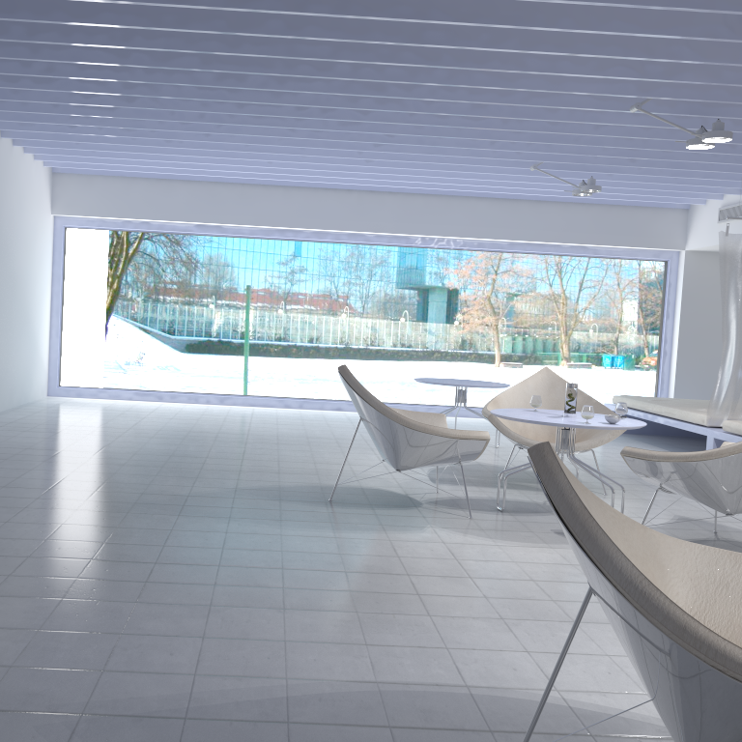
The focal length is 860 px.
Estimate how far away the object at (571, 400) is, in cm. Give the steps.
Opposite edges: (572, 382), (569, 414)
Actual size ≈ 17.4 cm
Size in the image = √((572 - 569)² + (414 - 382)²) = 32 px
Distance = focal length × actual size / size in the image = 860 × 17.4 / 32 = 467.6 cm
